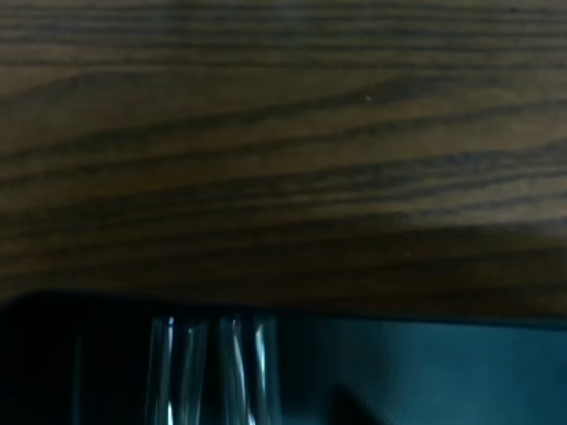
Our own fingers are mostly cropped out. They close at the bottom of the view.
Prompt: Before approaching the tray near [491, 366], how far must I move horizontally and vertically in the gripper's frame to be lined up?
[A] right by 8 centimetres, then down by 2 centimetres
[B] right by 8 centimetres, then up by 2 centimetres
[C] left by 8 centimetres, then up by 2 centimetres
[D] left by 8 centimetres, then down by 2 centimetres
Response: A

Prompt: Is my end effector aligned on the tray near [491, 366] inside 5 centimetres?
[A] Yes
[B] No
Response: B

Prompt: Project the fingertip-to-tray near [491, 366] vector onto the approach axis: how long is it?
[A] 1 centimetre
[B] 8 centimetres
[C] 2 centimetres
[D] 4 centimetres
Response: D

